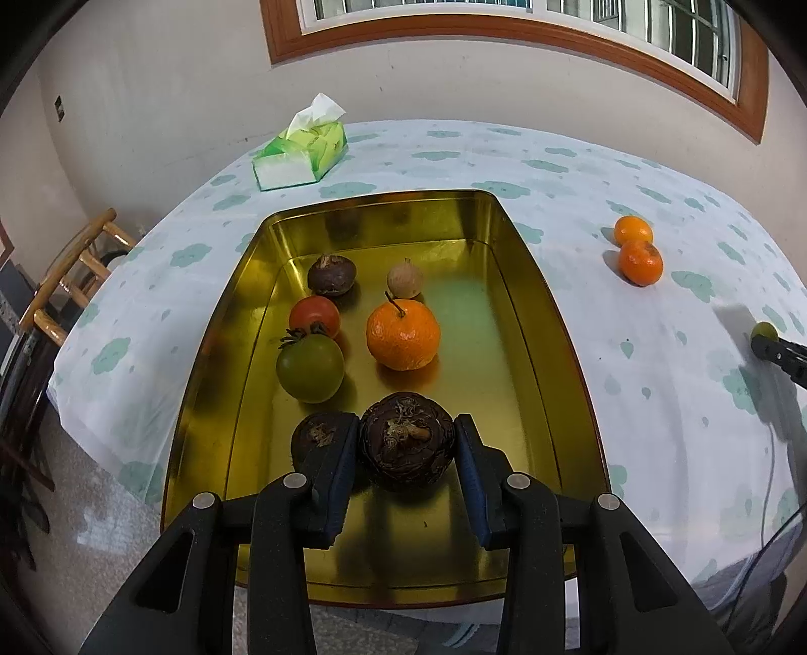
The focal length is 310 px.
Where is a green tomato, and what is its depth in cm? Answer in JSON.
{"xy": [310, 367], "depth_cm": 14.9}
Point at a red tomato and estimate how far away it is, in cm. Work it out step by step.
Location: (315, 315)
Edge pixels: (291, 309), (340, 319)
Size in pixels = √((340 − 291)² + (319 − 309)²) = 50 px
Physical size ≈ 3.0 cm
Depth = focal length × physical size / size in pixels = 310 × 3.0 / 50 = 18.6 cm
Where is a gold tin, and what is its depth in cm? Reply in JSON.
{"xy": [524, 282], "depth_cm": 16.8}
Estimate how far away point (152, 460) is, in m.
0.145
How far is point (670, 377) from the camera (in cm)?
15.4
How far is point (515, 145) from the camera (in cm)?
41.3
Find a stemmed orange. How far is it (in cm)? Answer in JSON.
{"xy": [402, 334], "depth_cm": 15.3}
